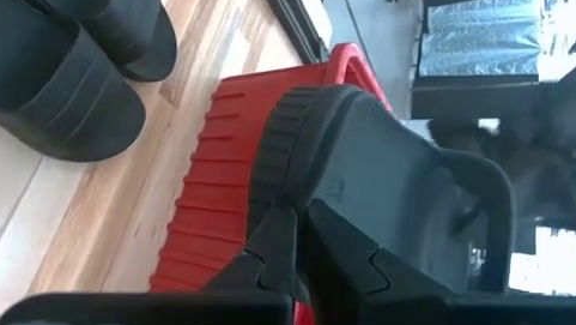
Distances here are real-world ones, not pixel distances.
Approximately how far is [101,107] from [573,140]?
0.370 meters

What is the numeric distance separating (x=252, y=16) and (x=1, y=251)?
48.6 cm

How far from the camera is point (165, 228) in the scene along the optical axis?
0.477 m

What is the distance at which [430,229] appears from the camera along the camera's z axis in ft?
0.626

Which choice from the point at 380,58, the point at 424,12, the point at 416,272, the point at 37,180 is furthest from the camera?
the point at 424,12

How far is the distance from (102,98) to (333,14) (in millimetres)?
3263

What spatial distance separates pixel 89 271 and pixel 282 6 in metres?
0.535

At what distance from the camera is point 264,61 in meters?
0.671

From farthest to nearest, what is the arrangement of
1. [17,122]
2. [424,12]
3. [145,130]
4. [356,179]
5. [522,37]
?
[424,12] > [522,37] > [145,130] > [17,122] > [356,179]

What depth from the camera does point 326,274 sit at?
0.079 meters

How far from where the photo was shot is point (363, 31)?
3972mm

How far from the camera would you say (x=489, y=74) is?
5.596 metres

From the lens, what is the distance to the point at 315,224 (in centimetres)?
8.8

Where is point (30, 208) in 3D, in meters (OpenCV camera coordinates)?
(-0.227, 0.040, 0.328)

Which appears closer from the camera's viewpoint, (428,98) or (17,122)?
(17,122)

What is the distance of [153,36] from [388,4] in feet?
16.428

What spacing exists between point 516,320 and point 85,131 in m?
0.344

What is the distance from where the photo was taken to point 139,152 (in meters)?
0.434

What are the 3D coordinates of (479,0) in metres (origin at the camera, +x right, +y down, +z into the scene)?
(2.898, -2.455, 5.959)

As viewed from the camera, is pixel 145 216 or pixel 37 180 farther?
pixel 145 216

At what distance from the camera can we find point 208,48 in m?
0.537

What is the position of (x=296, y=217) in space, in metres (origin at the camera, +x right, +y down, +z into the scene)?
(0.002, 0.013, 0.093)

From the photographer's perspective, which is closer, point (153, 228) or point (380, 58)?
point (153, 228)
